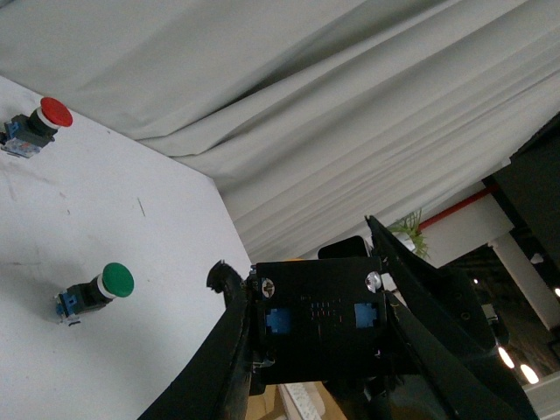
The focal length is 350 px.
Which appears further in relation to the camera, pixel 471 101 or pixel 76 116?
pixel 471 101

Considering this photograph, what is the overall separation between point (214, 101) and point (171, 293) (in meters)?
0.35

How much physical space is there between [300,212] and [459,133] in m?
0.69

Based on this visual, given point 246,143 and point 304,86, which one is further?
point 246,143

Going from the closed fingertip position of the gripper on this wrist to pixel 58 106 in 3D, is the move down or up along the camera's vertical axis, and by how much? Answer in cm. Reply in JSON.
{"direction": "up", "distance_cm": 14.5}

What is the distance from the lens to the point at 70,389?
322mm

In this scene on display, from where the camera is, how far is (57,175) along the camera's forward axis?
0.45m

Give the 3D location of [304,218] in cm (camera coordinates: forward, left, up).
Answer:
(132.1, -8.9, -1.3)

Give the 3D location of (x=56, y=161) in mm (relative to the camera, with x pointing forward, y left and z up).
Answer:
(458, 297, 71)

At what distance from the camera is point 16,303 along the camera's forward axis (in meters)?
0.32

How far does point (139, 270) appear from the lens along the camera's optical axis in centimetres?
50.0

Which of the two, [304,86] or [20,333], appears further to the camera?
[304,86]

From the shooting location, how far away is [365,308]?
87mm

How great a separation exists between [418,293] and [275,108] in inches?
25.55

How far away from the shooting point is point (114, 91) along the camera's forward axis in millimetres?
530

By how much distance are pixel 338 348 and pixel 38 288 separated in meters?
0.37

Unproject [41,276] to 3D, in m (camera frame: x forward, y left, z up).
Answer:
(0.355, 0.245, -0.063)

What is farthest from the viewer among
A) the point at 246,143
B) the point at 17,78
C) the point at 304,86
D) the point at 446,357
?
the point at 246,143

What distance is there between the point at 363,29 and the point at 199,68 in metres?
0.31

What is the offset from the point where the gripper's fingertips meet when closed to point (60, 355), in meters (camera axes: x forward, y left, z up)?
(0.229, 0.219, -0.113)

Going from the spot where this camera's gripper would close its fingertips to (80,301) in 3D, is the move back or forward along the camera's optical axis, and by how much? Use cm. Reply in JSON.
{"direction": "forward", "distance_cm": 23.7}

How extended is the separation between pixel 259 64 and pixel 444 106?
2.172 ft

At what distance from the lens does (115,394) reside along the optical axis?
1.188 feet

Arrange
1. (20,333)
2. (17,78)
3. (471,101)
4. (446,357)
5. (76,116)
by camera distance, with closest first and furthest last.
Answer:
(446,357), (20,333), (17,78), (76,116), (471,101)

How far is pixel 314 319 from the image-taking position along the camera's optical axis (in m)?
0.09

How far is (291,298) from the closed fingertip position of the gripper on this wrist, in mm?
17

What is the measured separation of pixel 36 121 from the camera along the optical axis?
1.258ft
